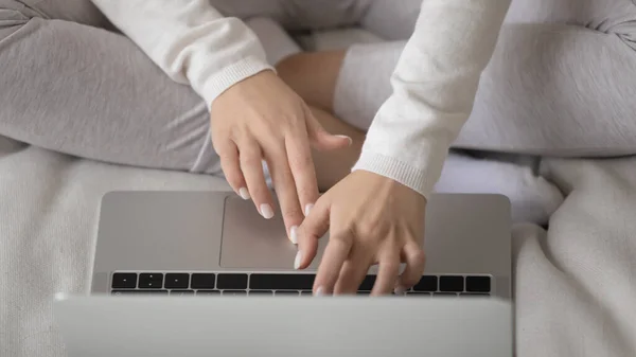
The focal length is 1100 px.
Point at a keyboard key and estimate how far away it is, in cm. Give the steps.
Pixel: (281, 282)
Opposite edges: (249, 282), (313, 282)
Apparent size = 313 - 249 = 64 px
Physical size: about 4.6 cm
Depth = focal length * physical size / apparent size = 1100 * 4.6 / 64 = 79.1 cm
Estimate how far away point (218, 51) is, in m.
0.857
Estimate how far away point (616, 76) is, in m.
0.837
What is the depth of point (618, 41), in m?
0.852
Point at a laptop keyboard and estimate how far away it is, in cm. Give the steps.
Pixel: (276, 285)
Opposite edges: (110, 285), (489, 285)
Apparent size = 489 - 110 = 379 px
Physical size: about 27.5 cm
Depth = focal length * physical size / apparent size = 1100 * 27.5 / 379 = 79.8 cm
